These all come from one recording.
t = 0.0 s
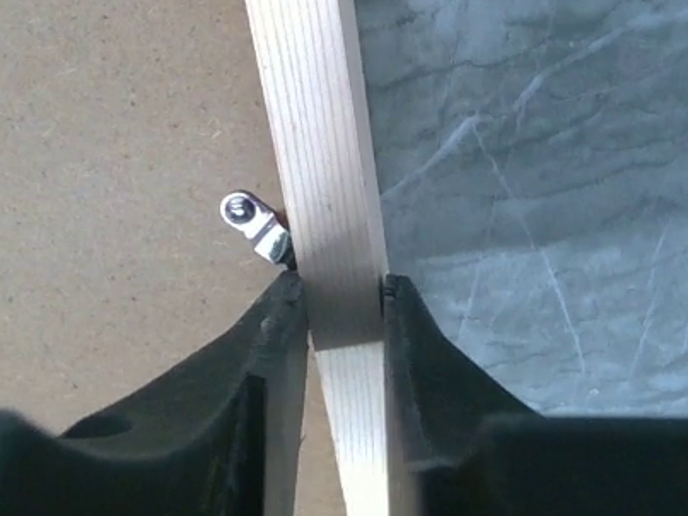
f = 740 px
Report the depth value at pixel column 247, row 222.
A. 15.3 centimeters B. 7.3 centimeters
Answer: A
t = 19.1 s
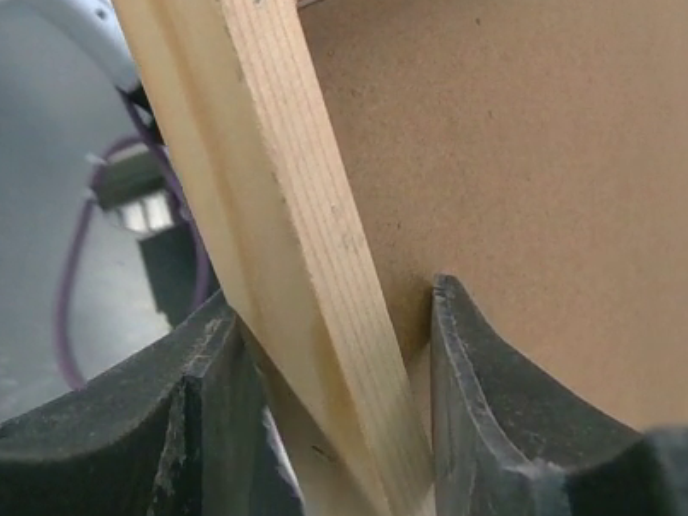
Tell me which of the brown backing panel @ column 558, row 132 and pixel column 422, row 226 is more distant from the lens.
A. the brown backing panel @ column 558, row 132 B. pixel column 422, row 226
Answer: A
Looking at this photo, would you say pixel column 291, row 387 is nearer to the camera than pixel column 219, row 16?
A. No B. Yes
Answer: A
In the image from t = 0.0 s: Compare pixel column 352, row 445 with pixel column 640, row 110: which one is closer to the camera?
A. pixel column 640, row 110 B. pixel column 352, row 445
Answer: A
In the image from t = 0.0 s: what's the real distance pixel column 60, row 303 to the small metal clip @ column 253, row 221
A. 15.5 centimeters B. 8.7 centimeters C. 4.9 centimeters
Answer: C
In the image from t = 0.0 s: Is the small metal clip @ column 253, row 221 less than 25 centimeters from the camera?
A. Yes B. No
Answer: A
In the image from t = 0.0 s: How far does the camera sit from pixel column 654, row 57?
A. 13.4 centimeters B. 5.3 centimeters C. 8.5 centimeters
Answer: A
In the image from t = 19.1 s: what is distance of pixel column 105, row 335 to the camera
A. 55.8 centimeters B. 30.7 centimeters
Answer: A
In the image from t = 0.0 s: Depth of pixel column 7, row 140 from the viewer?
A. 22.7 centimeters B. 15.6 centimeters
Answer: B
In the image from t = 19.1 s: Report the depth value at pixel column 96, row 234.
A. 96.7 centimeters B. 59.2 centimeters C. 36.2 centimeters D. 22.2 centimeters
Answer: B
